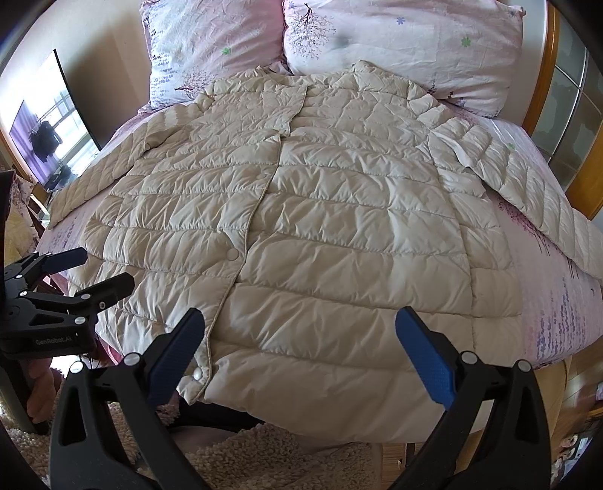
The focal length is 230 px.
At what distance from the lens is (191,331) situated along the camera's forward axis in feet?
0.304

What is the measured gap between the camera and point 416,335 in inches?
3.37

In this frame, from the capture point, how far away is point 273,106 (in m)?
0.323

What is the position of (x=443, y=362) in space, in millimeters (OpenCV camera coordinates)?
(50, 40, 63)

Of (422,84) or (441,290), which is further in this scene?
(422,84)

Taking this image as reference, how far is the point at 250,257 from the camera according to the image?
0.165 metres

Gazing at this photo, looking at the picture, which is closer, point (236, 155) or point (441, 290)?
point (441, 290)

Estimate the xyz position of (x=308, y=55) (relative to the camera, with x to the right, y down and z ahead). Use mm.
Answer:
(17, -426, 378)

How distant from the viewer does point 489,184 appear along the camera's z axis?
209mm

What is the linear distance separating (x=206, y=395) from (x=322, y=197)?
0.577 feet

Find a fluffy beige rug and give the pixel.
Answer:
(282,460)

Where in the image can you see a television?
(49, 124)

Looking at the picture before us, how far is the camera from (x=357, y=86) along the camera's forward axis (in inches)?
14.01

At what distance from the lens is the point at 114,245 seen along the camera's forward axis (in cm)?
17.6

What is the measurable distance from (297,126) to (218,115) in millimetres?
171

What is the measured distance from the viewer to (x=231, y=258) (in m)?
0.165

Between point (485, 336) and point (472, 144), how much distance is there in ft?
0.931

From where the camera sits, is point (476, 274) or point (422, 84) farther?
point (422, 84)

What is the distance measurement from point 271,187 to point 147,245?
0.412 ft
